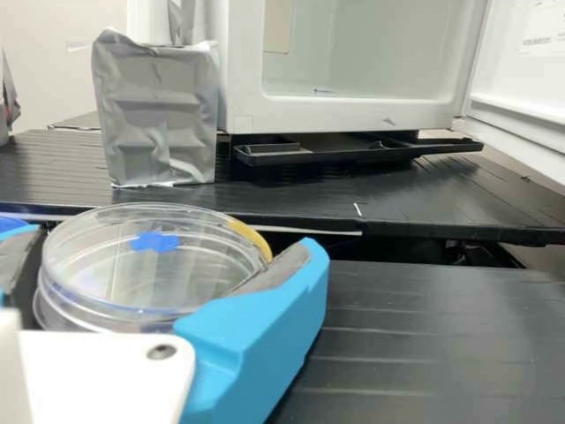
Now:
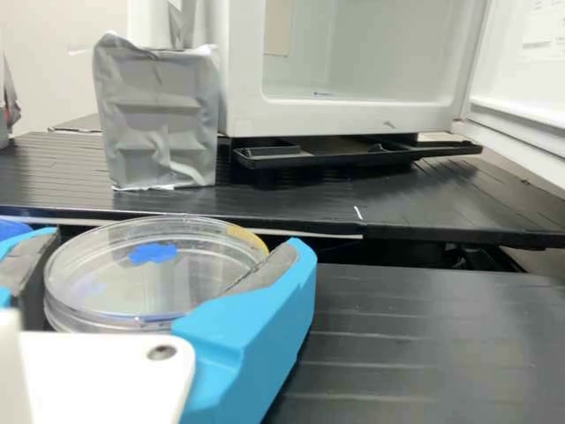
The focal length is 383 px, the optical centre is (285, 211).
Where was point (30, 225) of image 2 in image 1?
[29, 222]
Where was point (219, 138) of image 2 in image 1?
[218, 135]
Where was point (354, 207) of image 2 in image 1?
[354, 203]
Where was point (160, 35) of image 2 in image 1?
[159, 32]
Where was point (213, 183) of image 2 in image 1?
[212, 180]
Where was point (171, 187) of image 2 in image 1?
[171, 184]
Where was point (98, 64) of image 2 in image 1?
[97, 60]
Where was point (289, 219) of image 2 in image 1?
[289, 216]
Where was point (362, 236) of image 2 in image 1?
[361, 232]
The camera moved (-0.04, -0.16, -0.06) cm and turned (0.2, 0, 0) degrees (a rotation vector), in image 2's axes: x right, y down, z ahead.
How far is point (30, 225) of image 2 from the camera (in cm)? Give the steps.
Match in image 1: (29, 222)
Lens distortion: small
Corrected for the turn = (29, 222) rotated by (-0.2, 0, 0) degrees = (29, 223)
Shift in y = 223 - 225 = -2 px, too small to triangulate
Depth by eye ≈ 28.9 cm
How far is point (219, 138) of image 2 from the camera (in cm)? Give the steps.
Match in image 1: (218, 135)
Lens distortion: small
Corrected for the turn = (218, 135) rotated by (-0.2, 0, 0) degrees = (218, 136)
Shift in y = 136 - 138 = -2 px, too small to triangulate
Depth by eye ≈ 44.3 cm
